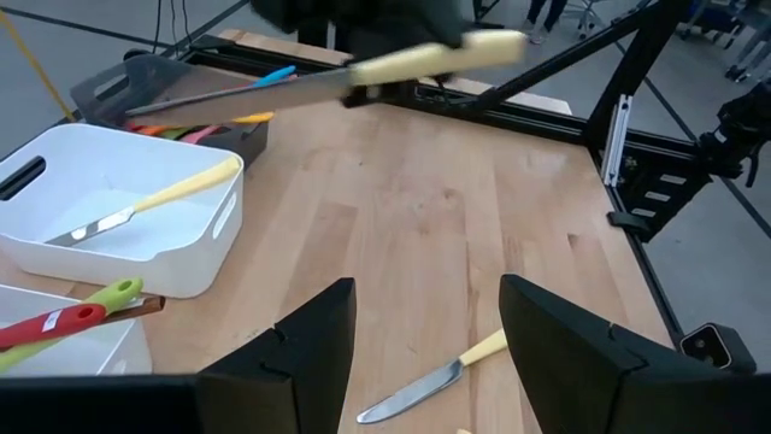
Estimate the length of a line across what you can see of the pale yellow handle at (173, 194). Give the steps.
Real span ≈ 10.7 cm
Edge pixels: (138, 211), (239, 163)
Span in pixels = √((239 - 138)² + (211 - 163)²) = 112 px
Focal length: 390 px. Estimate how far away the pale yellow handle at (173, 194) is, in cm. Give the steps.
Depth = focal length · real span / span in pixels = 390 · 10.7 / 112 = 37.3 cm
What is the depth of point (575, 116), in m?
0.758
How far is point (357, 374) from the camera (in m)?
0.337
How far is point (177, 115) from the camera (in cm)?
21.0
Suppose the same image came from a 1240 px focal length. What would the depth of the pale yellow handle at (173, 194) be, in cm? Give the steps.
Depth = focal length · real span / span in pixels = 1240 · 10.7 / 112 = 118.5 cm
